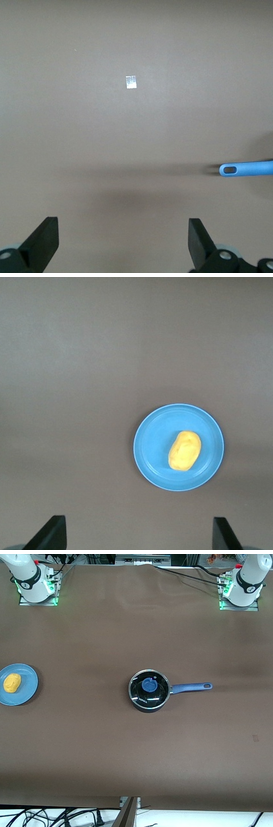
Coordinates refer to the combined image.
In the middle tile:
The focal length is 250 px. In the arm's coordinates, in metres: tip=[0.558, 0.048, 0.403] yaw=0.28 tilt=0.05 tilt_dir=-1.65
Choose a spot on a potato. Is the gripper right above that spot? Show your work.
Potato: at (183, 451)
Going straight down, the gripper lands at: (154, 429)
Error right in the image ≈ 0.060 m
Error up in the image ≈ -0.038 m
Image right, in the arm's axes = (cos(yaw), sin(yaw)) = (cos(0.28), sin(0.28)) = (0.961, 0.276)
Image up, in the arm's axes = (-sin(yaw), cos(yaw)) = (-0.276, 0.961)
Move = error right × image right + error up × image up = 0.060 × (0.961, 0.276) + (-0.038) × (-0.276, 0.961) = (0.068, -0.020) m
Target = tip + move = (0.558, 0.048) + (0.068, -0.020) = (0.626, 0.028) m
Distance to move = √(0.068² + (-0.020)²) = 0.071 m
Lined up (within 0.02 m)? 0.071 ≥ 0.02, so no
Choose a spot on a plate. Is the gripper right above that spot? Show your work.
Plate: at (151, 452)
Going straight down, the gripper lands at: (154, 429)
Error right in the image ≈ -0.010 m
Error up in the image ≈ -0.051 m
Image right, in the arm's axes = (cos(yaw), sin(yaw)) = (cos(0.28), sin(0.28)) = (0.961, 0.276)
Image up, in the arm's axes = (-sin(yaw), cos(yaw)) = (-0.276, 0.961)
Move = error right × image right + error up × image up = -0.010 × (0.961, 0.276) + (-0.051) × (-0.276, 0.961) = (0.004, -0.052) m
Target = tip + move = (0.558, 0.048) + (0.004, -0.052) = (0.562, -0.004) m
Distance to move = √(0.004² + (-0.052)²) = 0.052 m
Lined up (within 0.02 m)? 0.052 ≥ 0.02, so no
